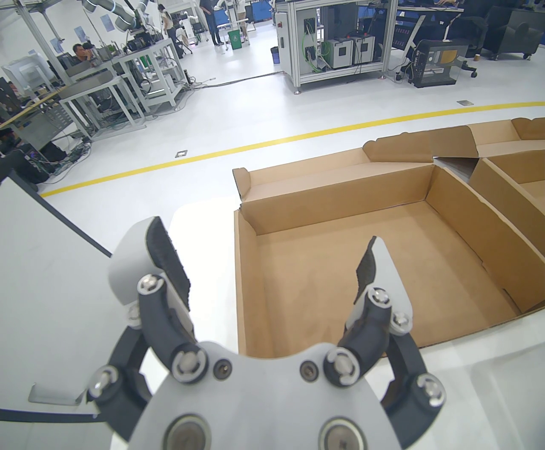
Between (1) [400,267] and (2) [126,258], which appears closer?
(2) [126,258]

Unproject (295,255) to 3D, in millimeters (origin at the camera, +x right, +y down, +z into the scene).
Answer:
(46, 41, 314)

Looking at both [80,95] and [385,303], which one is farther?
[80,95]

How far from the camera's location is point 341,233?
325mm

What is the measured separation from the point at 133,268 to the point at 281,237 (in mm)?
269

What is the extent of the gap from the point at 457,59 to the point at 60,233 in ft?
13.400

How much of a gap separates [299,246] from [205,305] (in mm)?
165

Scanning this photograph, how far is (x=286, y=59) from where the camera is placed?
2621mm

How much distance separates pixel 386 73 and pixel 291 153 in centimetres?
229.3

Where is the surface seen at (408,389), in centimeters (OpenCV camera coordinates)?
(4.6, 5.2, 6.2)

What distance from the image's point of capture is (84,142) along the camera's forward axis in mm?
3107

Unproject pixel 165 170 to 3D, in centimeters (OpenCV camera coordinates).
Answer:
(-101.4, -58.7, 204.6)

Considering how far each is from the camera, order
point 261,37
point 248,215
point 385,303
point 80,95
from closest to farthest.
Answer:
point 385,303
point 248,215
point 80,95
point 261,37

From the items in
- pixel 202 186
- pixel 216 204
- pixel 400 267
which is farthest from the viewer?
pixel 202 186

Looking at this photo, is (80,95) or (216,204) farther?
(80,95)

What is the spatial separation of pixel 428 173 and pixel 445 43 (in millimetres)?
3126

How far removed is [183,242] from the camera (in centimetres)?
38.0

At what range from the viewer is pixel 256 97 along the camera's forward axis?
9.555 feet

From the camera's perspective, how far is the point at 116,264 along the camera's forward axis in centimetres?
8.2

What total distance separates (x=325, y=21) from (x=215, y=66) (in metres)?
2.825

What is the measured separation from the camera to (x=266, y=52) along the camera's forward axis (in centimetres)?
436.1

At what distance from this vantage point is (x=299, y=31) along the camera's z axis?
226.0cm

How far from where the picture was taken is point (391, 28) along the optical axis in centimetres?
223.1
